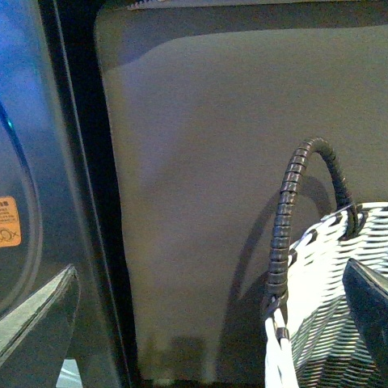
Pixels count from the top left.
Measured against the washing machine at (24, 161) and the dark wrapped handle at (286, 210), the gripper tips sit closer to the dark wrapped handle.
